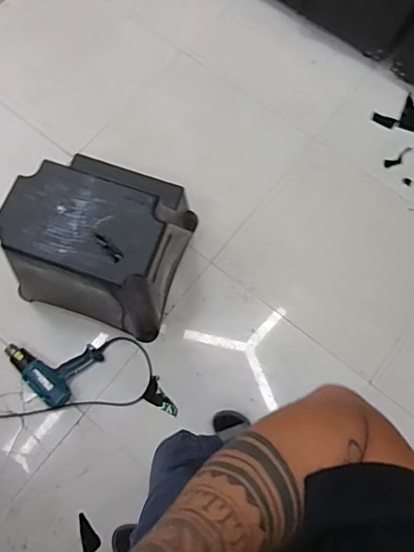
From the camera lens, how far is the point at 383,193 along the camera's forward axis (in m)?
1.647

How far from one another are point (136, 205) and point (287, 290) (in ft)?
2.115

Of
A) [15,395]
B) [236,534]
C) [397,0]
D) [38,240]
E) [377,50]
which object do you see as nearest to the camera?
[236,534]

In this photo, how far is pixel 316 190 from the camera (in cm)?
165.7

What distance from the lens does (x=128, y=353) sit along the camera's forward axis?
1.401 meters

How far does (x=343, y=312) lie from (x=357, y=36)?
39.08 inches

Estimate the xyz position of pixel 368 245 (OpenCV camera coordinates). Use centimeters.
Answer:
(53.0, -10.0, 158.7)

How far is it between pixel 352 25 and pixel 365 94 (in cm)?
24.1

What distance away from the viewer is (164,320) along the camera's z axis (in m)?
1.443

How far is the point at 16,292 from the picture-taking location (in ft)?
4.685

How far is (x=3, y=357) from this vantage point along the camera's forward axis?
1.351 metres

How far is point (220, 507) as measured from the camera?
220 millimetres

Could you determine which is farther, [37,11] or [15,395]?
[37,11]

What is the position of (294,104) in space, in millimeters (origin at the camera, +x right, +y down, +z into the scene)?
(327, -646, 1791)

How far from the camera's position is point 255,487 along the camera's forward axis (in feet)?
0.760

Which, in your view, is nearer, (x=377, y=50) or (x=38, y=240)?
(x=38, y=240)

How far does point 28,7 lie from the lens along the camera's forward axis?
70.84 inches

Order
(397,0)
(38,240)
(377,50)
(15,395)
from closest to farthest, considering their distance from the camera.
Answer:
(38,240)
(15,395)
(397,0)
(377,50)

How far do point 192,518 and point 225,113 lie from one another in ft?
5.670

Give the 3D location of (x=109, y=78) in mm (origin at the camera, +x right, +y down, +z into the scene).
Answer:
(-405, -822, 1943)

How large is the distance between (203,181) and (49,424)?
90.3cm

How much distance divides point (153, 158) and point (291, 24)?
2.767 ft

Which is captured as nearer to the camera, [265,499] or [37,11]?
[265,499]
